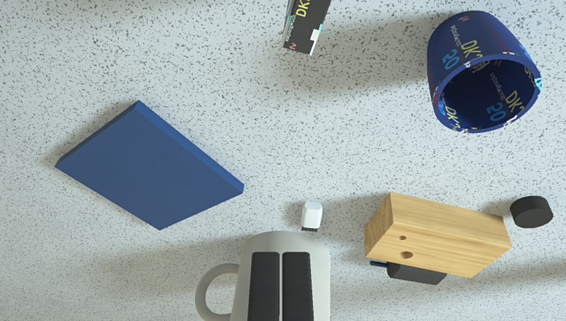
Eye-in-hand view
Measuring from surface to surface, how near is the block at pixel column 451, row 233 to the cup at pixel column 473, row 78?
110 mm.
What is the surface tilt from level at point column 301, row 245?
90 degrees.
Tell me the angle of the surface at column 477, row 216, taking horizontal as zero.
90 degrees.
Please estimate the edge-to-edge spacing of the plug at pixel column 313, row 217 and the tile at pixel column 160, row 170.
52 mm.
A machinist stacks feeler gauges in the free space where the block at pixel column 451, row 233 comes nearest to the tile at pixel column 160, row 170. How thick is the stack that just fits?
112 mm.
